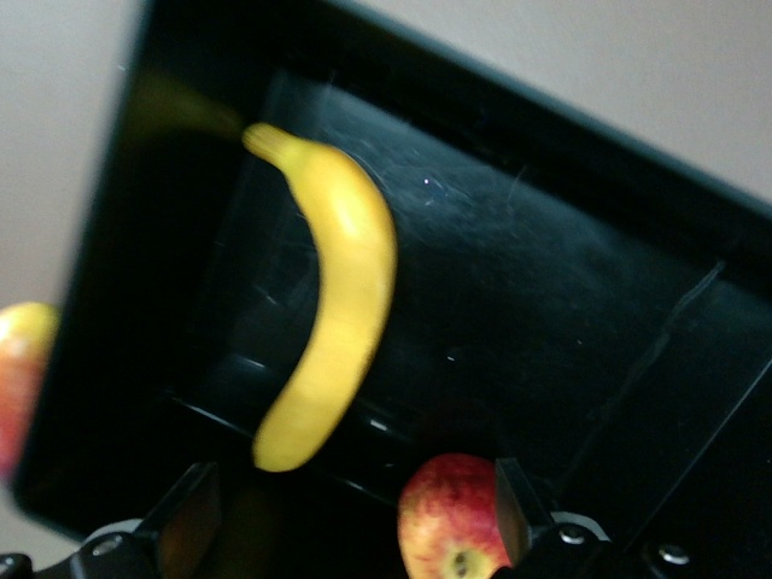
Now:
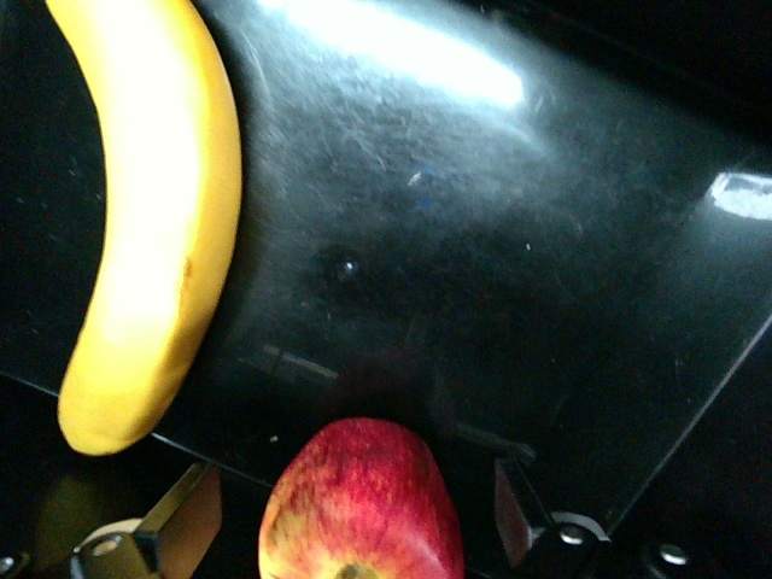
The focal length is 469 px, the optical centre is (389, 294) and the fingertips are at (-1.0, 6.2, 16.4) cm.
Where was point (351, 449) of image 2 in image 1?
[458, 475]
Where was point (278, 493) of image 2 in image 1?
[407, 503]
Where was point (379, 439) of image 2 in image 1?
[475, 468]
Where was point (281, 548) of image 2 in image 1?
[423, 538]
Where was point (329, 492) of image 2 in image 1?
[455, 503]
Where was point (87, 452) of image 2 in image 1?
[270, 470]
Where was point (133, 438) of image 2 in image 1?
[305, 461]
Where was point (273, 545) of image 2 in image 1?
[416, 537]
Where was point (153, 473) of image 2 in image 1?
[306, 486]
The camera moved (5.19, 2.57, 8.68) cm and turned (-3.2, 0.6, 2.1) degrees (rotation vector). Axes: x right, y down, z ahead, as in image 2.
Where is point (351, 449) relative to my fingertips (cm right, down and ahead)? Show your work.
Match in image 1: (458, 475)
Lens distortion: small
Without the rotation = (458, 475) rotated by (3.2, -0.6, -2.1) degrees = (458, 443)
Shift in x = 458 − 351 = 107 px
Pixels from centre = 458 − 389 = 69 px
Depth = (focal length × move right − pixels from centre × move ahead) / shift = (469 × 5.19 − 69 × 8.68) / 107 = (2434.11 − 598.92) / 107 = 1835.19 / 107 = 17.2 cm
Right of the camera = (x − centre x) × depth / focal length = (351 − 389) × 17.2 / 469 = -1.4 cm
Down from the camera = (y − centre y) × depth / focal length = (449 − 294) × 17.2 / 469 = 5.7 cm
From the fingertips = (right, down, depth) − fingertips = (-1.4, 5.7, 17.2) − (-1.0, 6.2, 16.4) = (-0.4, -0.5, 0.8) cm
Between the fingers? maybe
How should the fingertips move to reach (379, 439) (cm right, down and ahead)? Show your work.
Match in image 1: (475, 468)
Lens distortion: small
Without the rotation = (475, 468) rotated by (3.2, -0.6, -2.1) degrees = (474, 435)
Shift in x = 474 − 379 = 95 px
Pixels from centre = 474 − 389 = 85 px
Depth = (focal length × move right − pixels from centre × move ahead) / shift = (469 × 5.19 − 85 × 8.68) / 95 = (2434.11 − 737.8) / 95 = 1696.31 / 95 = 17.9 cm
Right of the camera = (x − centre x) × depth / focal length = (379 − 389) × 17.9 / 469 = -0.4 cm
Down from the camera = (y − centre y) × depth / focal length = (439 − 294) × 17.9 / 469 = 5.5 cm
From the fingertips = (right, down, depth) − fingertips = (-0.4, 5.5, 17.9) − (-1.0, 6.2, 16.4) = (0.6, -0.7, 1.5) cm
Between the fingers? maybe
